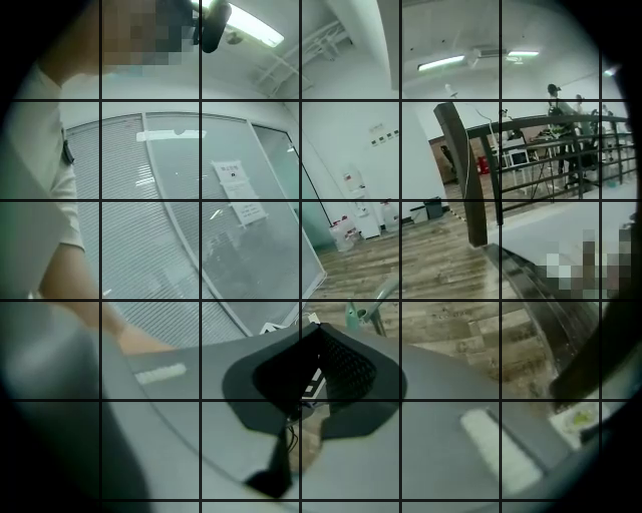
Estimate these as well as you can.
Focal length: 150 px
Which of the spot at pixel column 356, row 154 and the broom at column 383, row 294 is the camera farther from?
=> spot at pixel column 356, row 154
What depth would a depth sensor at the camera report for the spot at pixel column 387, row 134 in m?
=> 2.00
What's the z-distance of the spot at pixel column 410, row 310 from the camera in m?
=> 0.95
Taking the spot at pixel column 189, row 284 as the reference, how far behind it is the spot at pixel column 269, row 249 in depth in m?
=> 0.66
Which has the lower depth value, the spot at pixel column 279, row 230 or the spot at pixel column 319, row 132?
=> spot at pixel column 279, row 230
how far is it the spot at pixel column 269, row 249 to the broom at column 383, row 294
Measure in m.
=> 1.40
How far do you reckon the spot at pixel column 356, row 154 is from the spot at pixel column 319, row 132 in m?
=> 0.83
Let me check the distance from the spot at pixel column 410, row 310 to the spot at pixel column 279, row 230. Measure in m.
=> 1.48
